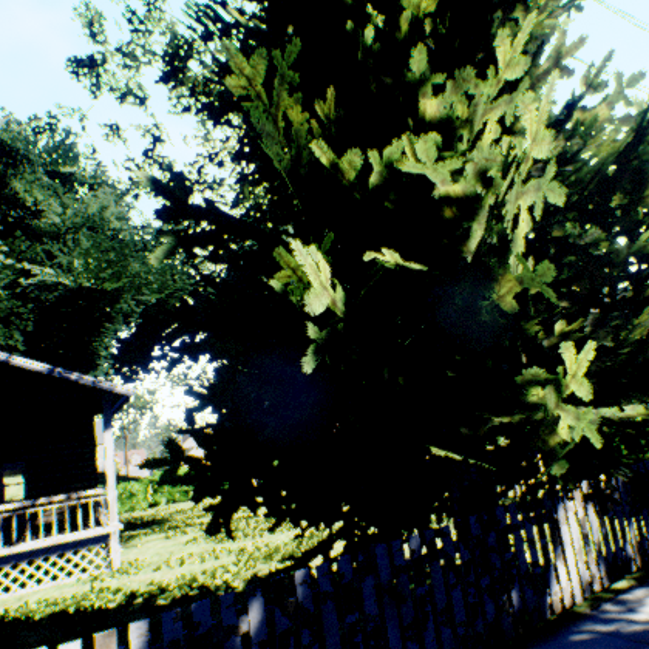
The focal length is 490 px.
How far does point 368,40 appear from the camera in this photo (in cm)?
496

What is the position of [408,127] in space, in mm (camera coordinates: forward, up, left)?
(5154, 2036, -909)

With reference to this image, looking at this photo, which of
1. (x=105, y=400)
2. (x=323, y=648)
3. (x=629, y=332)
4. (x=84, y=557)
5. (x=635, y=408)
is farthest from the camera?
(x=84, y=557)

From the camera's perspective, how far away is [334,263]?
5.18 meters

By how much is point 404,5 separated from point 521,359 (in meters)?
4.00

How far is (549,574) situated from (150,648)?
403 centimetres

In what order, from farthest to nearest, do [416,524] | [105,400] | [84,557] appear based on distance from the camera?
[84,557]
[105,400]
[416,524]

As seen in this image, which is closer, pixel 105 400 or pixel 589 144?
pixel 589 144

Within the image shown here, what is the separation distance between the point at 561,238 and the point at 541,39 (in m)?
3.02

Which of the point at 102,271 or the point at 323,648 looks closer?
the point at 323,648

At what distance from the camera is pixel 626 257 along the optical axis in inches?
202

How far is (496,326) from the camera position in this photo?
3.72 metres

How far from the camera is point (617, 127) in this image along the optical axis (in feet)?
18.3

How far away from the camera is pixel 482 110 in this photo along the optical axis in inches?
198

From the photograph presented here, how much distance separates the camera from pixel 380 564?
423 centimetres

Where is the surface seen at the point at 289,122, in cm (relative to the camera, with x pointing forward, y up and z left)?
(636, 249, 38)

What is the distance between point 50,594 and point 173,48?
16.3 m

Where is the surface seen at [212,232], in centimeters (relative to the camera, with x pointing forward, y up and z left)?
(535, 93, 111)

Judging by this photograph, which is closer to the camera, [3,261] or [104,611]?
[104,611]

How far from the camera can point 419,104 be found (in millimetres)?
5212

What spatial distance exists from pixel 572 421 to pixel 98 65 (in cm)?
1896

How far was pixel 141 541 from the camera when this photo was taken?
58.5 feet

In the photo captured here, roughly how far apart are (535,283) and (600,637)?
138 inches
